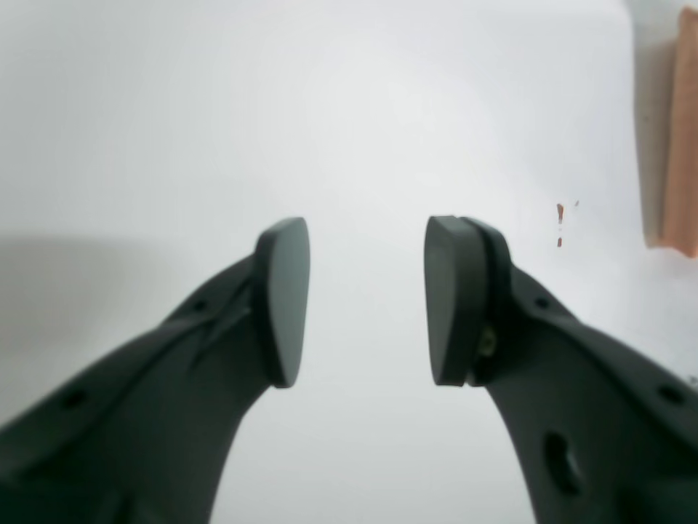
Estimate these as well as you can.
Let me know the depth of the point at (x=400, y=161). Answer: I'd estimate 205 mm.
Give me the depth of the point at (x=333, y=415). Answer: That's 195 mm.
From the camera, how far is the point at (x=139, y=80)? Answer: Looks like 194 mm.
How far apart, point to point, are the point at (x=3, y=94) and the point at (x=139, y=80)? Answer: They're about 58 mm apart.
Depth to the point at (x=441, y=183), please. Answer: Looks like 206 mm.
